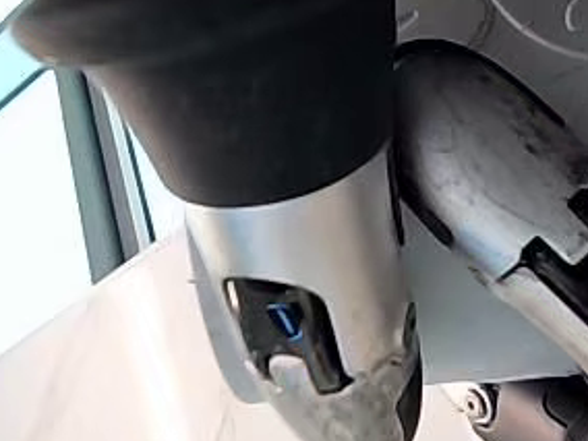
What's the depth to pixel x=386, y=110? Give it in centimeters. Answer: From where the picture was taken, pixel x=386, y=110 is about 6.2cm away.
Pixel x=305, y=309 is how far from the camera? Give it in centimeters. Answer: The camera sees pixel x=305, y=309 at a depth of 6.8cm.
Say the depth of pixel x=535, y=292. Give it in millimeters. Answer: Pixel x=535, y=292 has a depth from the camera of 70mm.
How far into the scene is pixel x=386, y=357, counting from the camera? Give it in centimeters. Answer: Pixel x=386, y=357 sits 7.1cm from the camera.
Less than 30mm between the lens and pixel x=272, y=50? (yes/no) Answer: no
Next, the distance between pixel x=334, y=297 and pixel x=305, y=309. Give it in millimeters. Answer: Taking depth into account, pixel x=334, y=297 and pixel x=305, y=309 are 3mm apart.
